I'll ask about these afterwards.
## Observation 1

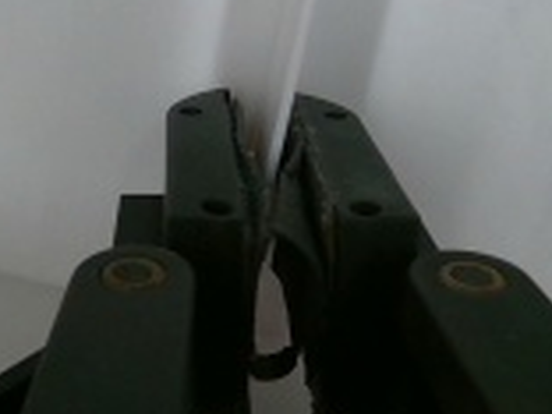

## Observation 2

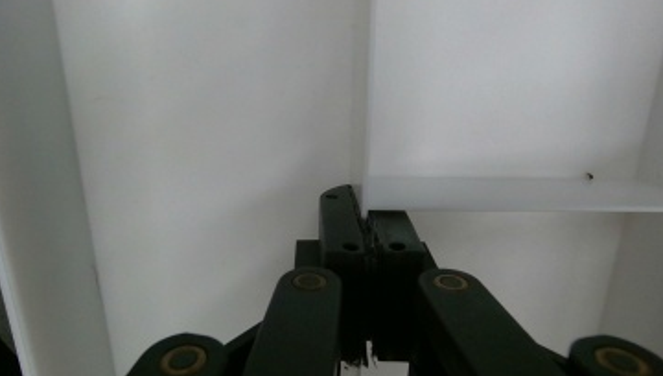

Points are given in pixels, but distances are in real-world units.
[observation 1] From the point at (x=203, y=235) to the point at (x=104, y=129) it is 0.035 metres.
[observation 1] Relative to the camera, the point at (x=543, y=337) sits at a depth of 0.066 metres.
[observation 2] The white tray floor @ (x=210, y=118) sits 0.167 metres from the camera.
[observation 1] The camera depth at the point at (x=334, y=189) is 0.077 metres.
